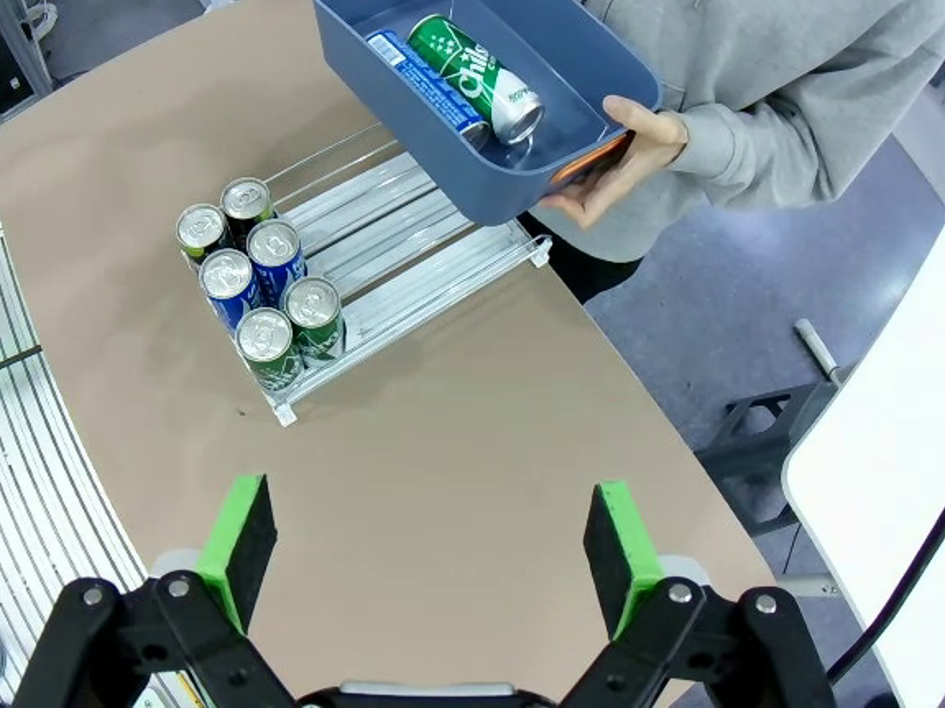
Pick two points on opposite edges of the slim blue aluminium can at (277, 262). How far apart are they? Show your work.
Physical size ≈ 4.7 cm
Edges: (255, 270), (301, 254)
Apparent size = sqrt((301 - 255)^2 + (270 - 254)^2) = 49 px
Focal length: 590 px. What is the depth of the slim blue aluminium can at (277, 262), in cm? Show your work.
Depth = focal length * physical size / apparent size = 590 * 4.7 / 49 = 56.6 cm
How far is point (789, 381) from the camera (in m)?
1.716
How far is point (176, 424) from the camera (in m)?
0.621
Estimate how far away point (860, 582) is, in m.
0.610
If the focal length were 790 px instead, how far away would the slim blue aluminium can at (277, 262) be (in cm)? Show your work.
Depth = focal length * physical size / apparent size = 790 * 4.7 / 49 = 75.8 cm
